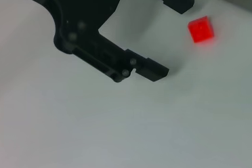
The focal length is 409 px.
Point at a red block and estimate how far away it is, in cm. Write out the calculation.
Pixel: (202, 30)
Opposite edges: (191, 33), (211, 26)
Size in the image = √((211 − 191)² + (33 − 26)²) = 21 px
True size ≈ 1.6 cm
Distance from the camera = focal length × true size ÷ size in the image = 409 × 1.6 ÷ 21 = 31.2 cm
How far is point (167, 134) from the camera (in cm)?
30.0
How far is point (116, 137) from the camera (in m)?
0.318
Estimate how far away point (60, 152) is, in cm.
33.7
